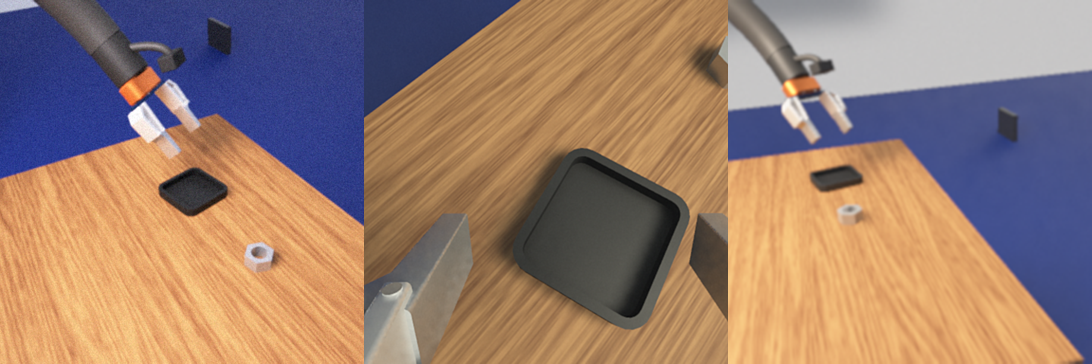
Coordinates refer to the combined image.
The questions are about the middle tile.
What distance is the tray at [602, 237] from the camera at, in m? Around 0.213 meters.
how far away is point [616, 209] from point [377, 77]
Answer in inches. Just about 48.6 inches.
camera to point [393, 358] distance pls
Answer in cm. Its depth is about 6.6 centimeters.
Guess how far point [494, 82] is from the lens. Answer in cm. Looks like 25.7 centimeters.
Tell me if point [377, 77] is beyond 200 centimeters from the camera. No.
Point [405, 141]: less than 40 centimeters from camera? Yes.
